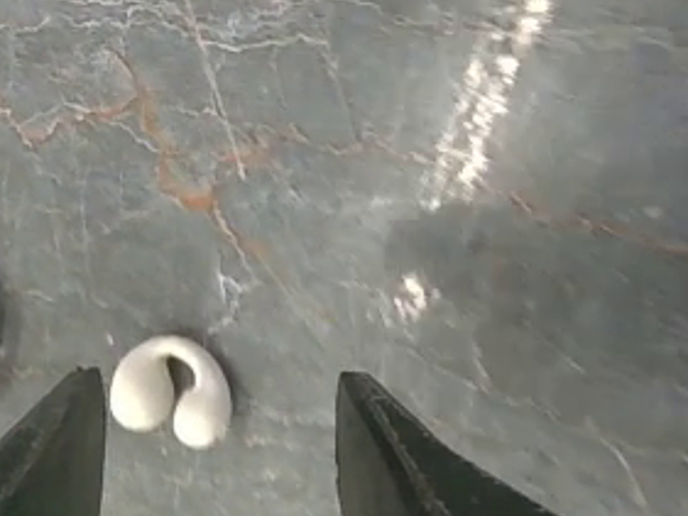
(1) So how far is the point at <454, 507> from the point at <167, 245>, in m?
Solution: 0.129 meters
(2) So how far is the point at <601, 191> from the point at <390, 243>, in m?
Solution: 0.040 meters
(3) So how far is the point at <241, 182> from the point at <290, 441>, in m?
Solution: 0.057 meters
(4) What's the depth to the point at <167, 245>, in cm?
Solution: 20.9 centimeters
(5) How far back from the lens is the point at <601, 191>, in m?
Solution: 0.165 meters
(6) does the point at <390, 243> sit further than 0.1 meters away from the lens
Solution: Yes
